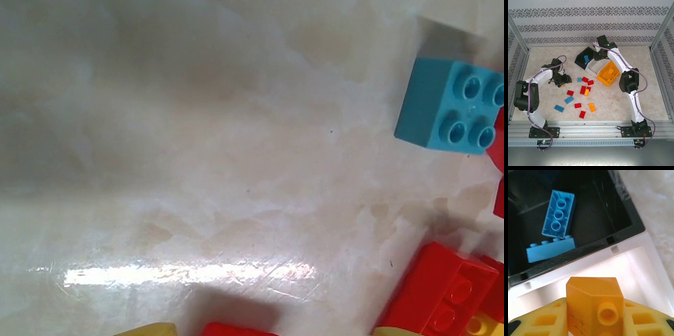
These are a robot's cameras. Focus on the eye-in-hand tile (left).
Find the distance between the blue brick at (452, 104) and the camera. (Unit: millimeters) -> Roughly 136 mm from the viewpoint.
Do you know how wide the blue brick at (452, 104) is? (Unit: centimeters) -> Looks like 3.6 cm.
